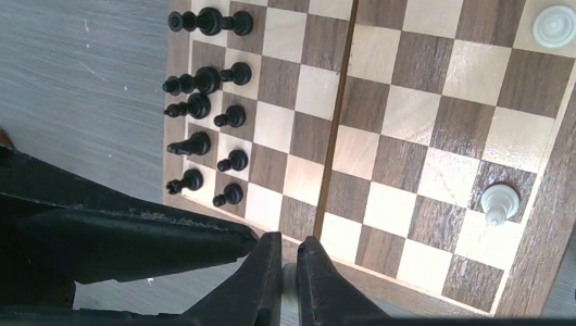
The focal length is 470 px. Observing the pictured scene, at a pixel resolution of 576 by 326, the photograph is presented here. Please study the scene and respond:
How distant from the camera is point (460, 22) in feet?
0.823

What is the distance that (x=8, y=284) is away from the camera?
6.02 inches

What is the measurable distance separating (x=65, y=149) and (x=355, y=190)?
33.2 cm

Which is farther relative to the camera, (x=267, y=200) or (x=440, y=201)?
(x=267, y=200)

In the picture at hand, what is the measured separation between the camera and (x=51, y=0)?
0.443 meters

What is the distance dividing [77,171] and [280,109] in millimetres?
276

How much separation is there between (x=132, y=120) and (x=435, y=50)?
280 millimetres

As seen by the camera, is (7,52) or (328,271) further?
(7,52)

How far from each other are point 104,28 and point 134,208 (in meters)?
0.323

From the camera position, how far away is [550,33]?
225 mm

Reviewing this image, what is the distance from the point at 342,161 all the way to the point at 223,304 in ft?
0.739

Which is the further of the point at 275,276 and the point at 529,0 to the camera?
the point at 529,0

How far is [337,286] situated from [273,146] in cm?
23.8

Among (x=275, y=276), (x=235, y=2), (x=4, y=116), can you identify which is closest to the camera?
(x=275, y=276)

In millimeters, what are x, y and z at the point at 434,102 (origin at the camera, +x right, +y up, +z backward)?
(83, 34, -267)

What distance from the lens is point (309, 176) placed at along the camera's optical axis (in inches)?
12.62

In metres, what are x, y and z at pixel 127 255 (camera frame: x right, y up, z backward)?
(-0.053, -0.031, -0.156)

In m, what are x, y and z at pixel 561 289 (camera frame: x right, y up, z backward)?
(0.167, -0.077, -0.278)

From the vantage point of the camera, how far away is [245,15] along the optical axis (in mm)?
311

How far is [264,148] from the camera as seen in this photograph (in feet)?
1.094

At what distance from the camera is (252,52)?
31.9 centimetres

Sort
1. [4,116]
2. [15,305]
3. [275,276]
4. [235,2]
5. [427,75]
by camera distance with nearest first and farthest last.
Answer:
[275,276] → [15,305] → [427,75] → [235,2] → [4,116]

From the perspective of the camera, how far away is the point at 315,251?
121 mm
